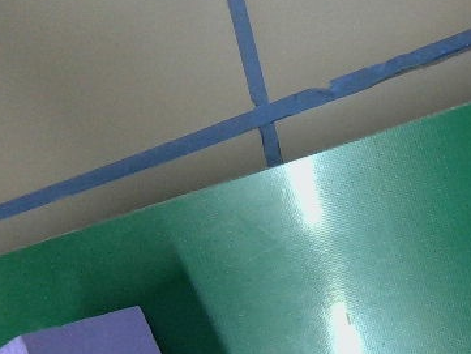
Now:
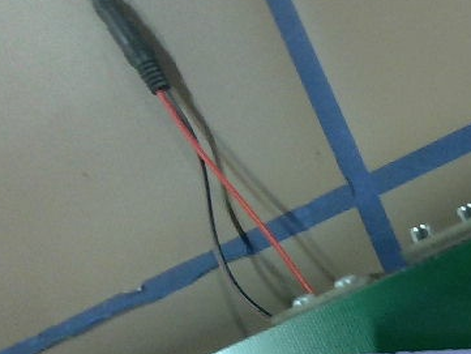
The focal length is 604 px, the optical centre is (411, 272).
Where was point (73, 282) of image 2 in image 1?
[431, 12]
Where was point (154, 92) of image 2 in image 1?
out of view
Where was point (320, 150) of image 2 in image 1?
out of view
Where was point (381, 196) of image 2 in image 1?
out of view
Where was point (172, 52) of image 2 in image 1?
out of view
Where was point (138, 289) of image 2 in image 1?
out of view
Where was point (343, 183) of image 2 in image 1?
out of view
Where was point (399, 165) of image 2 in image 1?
out of view
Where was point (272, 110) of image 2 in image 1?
out of view
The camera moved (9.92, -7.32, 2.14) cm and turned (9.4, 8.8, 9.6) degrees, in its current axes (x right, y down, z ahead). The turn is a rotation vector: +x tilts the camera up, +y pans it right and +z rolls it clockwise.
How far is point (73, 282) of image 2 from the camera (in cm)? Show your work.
Same point in image 1: (431, 12)
Lens distortion: small
Without the rotation = (431, 12) rotated by (-9.4, -8.8, -9.6) degrees = (306, 128)
Disparity in x = 306 − 73 = 233 px
Pixels from centre = 306 − 411 = -105 px
Depth = (focal length × move right − pixels from centre × move ahead) ÷ disparity = (604 × 9.92 − (-105) × 2.14) ÷ 233 = (5991.68 − (-224.7)) ÷ 233 = 6216.38 ÷ 233 = 26.7 cm
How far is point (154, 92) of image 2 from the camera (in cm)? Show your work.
Same point in image 1: out of view, so can't triangulate
Estimated depth ≈ 25.1 cm
